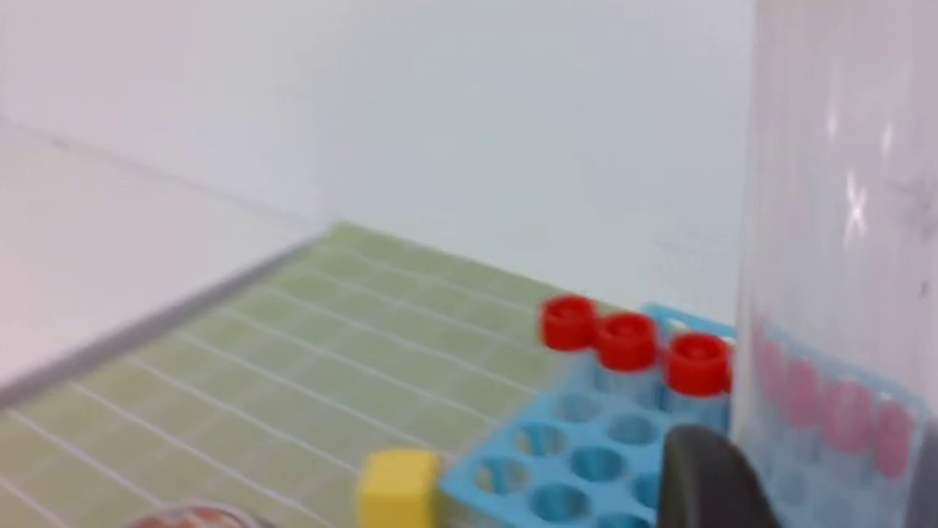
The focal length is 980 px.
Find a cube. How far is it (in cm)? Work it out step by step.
Location: (397, 496)
Opposite edges: (358, 500), (437, 502)
Size in the image = √((437 − 358)² + (502 − 500)²) = 79 px
Actual size ≈ 3.5 cm
Distance = focal length × actual size / size in the image = 980 × 3.5 / 79 = 43.4 cm
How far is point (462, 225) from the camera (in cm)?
64.8
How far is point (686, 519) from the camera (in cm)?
9.1
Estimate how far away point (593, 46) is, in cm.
52.4
